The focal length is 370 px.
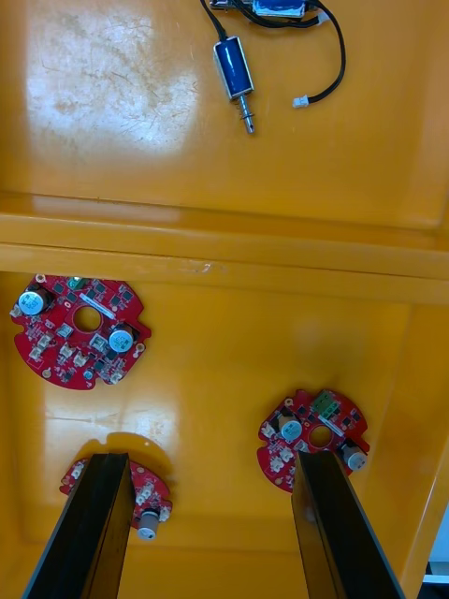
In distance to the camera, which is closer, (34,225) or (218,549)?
(34,225)

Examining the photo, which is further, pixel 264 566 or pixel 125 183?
pixel 264 566

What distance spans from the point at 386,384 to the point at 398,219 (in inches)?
5.05

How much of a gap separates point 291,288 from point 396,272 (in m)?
0.057

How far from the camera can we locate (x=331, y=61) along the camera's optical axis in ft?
0.727

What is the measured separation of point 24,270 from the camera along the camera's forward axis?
192 millimetres

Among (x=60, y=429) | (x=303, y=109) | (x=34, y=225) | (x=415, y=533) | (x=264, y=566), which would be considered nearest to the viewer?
(x=34, y=225)

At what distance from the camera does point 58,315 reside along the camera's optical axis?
25.9 centimetres

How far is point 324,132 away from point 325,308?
12.0 centimetres

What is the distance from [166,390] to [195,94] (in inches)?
8.25

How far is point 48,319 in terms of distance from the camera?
257mm

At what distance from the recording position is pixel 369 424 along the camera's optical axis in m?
0.299

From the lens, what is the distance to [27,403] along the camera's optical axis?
28.8 centimetres

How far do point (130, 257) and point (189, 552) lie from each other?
11.57 inches

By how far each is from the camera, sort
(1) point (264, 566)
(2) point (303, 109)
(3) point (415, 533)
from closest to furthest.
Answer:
(2) point (303, 109) → (3) point (415, 533) → (1) point (264, 566)

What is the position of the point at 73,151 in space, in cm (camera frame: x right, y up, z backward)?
(-9.1, 8.9, -23.5)

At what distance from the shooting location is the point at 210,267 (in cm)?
19.2

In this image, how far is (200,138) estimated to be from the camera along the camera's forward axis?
0.233 metres

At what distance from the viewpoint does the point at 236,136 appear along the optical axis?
0.766 feet

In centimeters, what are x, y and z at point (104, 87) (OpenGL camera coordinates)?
(-6.8, 12.5, -22.4)

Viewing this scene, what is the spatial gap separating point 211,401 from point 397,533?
0.169 meters

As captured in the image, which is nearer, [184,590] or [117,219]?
[117,219]

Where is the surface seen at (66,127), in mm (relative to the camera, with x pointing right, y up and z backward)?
(-94, 103, -230)
